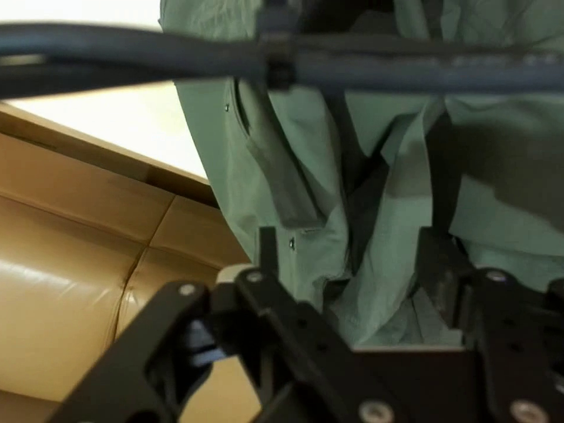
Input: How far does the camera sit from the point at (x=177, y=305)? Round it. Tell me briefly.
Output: Relative to the camera, the point at (x=177, y=305) sits at a depth of 11 centimetres.
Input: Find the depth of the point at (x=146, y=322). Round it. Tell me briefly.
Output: The estimated depth of the point at (x=146, y=322) from the camera is 10 centimetres.
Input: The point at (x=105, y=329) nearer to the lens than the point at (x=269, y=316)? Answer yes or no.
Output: No.
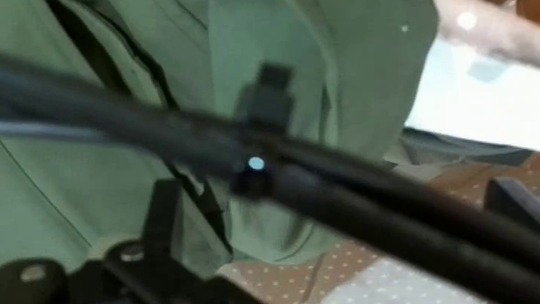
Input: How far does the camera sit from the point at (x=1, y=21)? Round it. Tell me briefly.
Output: Relative to the camera, the point at (x=1, y=21) sits at a depth of 21 centimetres.
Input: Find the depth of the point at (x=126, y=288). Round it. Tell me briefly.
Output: The estimated depth of the point at (x=126, y=288) from the camera is 11 centimetres.
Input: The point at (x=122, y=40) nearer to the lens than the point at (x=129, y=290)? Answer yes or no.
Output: No.
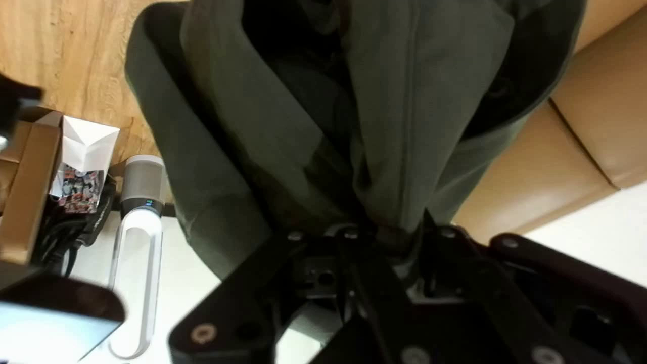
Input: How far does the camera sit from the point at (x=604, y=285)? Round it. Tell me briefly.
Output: Relative to the camera, the point at (x=604, y=285) sits at a depth of 10 centimetres.
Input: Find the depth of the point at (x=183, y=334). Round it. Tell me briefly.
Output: The estimated depth of the point at (x=183, y=334) from the camera is 8 centimetres.
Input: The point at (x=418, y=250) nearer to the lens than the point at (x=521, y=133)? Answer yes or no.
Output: Yes.
